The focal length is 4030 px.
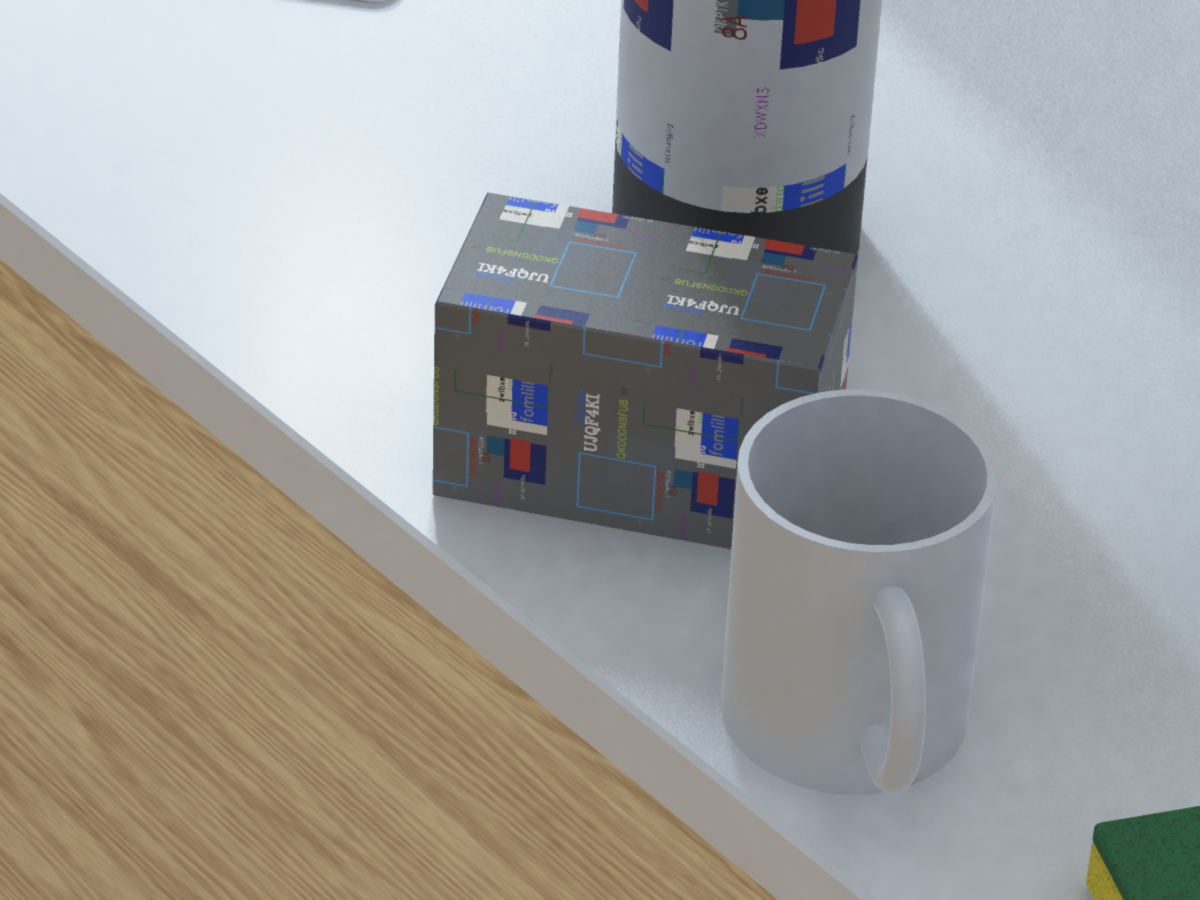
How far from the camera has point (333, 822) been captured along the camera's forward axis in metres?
2.181

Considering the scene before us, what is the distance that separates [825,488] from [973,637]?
6.7cm

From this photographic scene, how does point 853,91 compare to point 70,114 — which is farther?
point 70,114

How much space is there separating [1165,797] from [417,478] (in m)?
0.269

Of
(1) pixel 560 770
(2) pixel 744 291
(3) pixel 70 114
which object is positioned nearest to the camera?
(2) pixel 744 291

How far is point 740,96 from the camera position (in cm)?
133.5

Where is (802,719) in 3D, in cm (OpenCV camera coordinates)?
(6.0, 7.9, 118.4)

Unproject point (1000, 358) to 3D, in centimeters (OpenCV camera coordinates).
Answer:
(13.6, -3.1, 137.1)

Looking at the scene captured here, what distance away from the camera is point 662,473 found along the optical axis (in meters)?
1.273

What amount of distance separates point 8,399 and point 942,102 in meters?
1.089

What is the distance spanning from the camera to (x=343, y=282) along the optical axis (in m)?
1.392

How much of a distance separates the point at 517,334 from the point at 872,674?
16.8cm

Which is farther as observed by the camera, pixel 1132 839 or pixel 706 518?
pixel 706 518

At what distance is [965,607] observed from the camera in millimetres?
1172

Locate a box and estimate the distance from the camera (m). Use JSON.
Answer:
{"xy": [623, 362], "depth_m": 1.250}

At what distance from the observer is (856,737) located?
1.184 m

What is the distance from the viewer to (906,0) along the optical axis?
154.9cm

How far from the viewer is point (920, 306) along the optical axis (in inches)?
54.83
